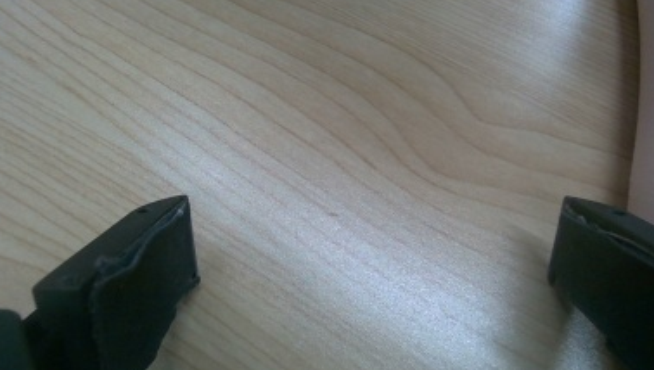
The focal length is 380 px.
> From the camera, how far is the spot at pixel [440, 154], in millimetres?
127
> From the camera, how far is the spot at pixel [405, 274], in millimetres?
111
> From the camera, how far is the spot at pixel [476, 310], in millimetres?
106
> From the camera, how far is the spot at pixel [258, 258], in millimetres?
113
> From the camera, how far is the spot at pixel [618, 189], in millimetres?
122
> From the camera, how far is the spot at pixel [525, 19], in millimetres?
150
